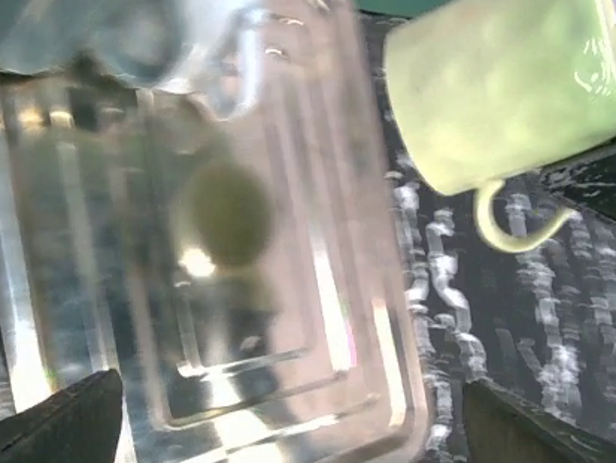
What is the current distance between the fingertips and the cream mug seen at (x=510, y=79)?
The cream mug seen at (x=510, y=79) is 17.0 cm away.
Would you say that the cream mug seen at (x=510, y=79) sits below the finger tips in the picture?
No.
